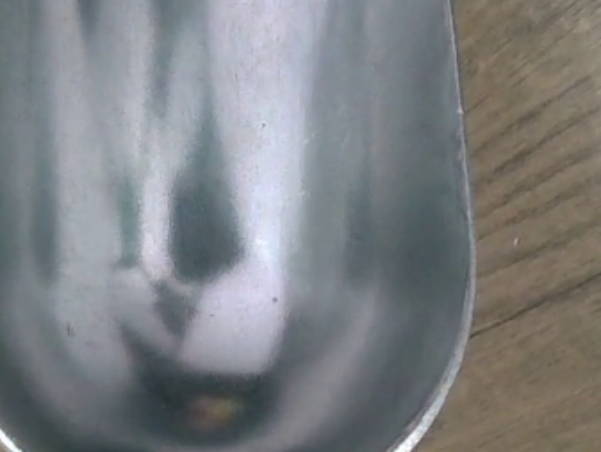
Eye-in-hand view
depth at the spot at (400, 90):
90 mm
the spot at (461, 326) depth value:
76 mm
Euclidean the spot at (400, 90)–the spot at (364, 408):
39 mm
